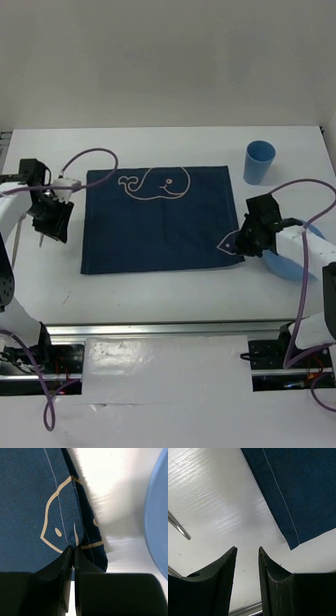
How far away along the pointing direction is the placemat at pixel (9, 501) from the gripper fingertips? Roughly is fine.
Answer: Approx. 55mm.
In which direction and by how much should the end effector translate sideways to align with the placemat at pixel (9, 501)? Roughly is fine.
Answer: 81mm to the left.
